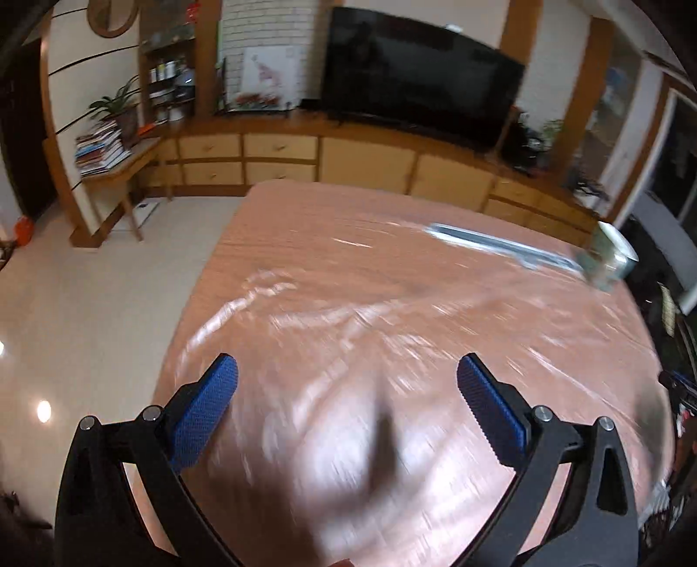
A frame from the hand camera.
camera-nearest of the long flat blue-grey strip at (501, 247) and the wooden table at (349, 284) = wooden table
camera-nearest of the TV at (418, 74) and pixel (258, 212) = pixel (258, 212)
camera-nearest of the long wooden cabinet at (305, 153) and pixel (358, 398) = pixel (358, 398)
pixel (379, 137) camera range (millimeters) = 1408
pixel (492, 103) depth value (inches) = 48.9
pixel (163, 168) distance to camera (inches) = 54.8
